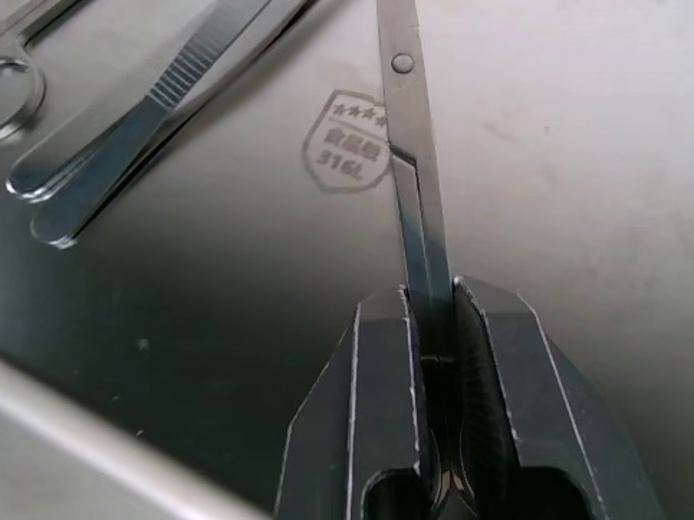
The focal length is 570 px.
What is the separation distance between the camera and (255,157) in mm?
121

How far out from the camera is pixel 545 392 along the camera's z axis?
0.064 metres

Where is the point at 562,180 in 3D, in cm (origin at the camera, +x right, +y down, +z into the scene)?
(4.4, -1.6, 11.3)

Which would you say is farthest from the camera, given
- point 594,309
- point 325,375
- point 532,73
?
point 532,73

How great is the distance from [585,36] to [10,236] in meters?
0.133

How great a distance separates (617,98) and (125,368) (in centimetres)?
11.6

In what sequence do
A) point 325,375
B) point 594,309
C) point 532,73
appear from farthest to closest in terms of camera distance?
point 532,73, point 594,309, point 325,375

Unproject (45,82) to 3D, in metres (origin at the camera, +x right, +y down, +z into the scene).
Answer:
(-0.071, -0.042, 0.134)

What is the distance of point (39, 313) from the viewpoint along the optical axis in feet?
0.365

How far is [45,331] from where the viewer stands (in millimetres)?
110

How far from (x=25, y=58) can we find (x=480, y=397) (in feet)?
0.433

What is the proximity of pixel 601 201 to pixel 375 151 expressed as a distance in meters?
0.047

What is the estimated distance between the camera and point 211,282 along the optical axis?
11.0 cm

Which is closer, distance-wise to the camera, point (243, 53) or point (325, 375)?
point (325, 375)

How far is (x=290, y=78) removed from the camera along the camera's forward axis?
12.9cm

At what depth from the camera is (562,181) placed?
0.370 feet

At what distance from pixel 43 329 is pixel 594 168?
0.114 meters

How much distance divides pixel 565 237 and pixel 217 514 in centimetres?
8.0

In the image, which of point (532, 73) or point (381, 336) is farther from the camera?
point (532, 73)

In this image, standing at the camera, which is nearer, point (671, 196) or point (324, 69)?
point (671, 196)

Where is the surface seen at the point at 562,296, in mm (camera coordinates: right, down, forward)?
(40, 7, 103)

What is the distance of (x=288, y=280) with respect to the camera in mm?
108

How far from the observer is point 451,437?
0.274 feet
